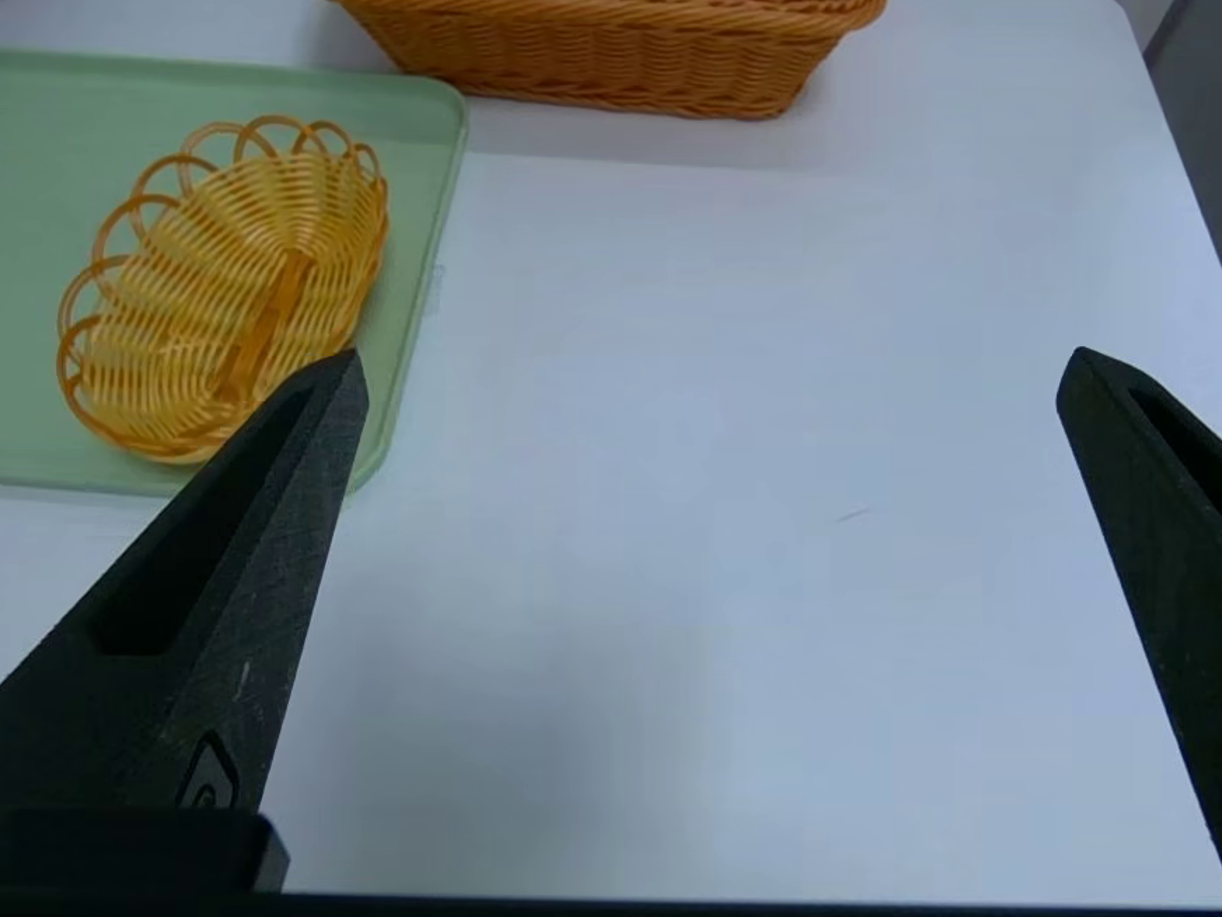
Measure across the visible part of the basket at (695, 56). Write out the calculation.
True size ≈ 25.9 cm
Edge pixels: (348, 12), (879, 12)
Apparent size = 879 − 348 = 531 px
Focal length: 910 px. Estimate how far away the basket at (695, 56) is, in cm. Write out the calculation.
Depth = focal length × true size ÷ apparent size = 910 × 25.9 ÷ 531 = 44.4 cm
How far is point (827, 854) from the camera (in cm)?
31.3
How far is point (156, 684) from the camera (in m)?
0.069
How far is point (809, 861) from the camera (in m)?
0.312
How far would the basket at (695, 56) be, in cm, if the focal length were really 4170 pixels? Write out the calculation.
Depth = focal length × true size ÷ apparent size = 4170 × 25.9 ÷ 531 = 203.4 cm
